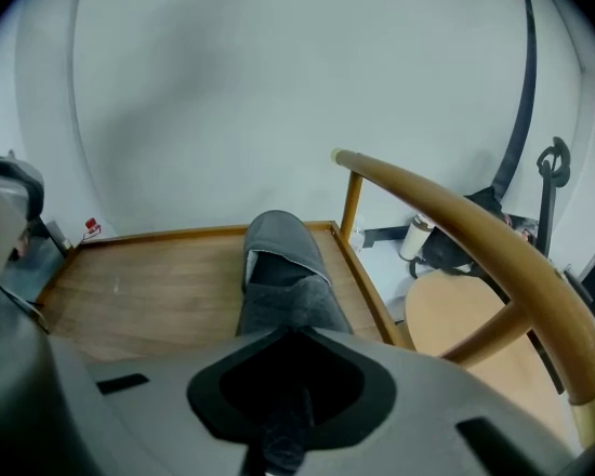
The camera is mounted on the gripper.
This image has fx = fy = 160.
Query: Locate the gray slipper and estimate the distance from the camera (cm). It may not be in the frame, in which case answer n/a.
Result: (281, 266), 16.4 cm
Query: how far away is the spot at pixel (322, 252) from the camera in this shot
Result: 25.1 cm
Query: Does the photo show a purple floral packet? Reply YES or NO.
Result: NO
Query: What's the depth of the white wall at (273, 106) in this frame? It may not be in the frame, in which case answer n/a.
Result: 31.2 cm
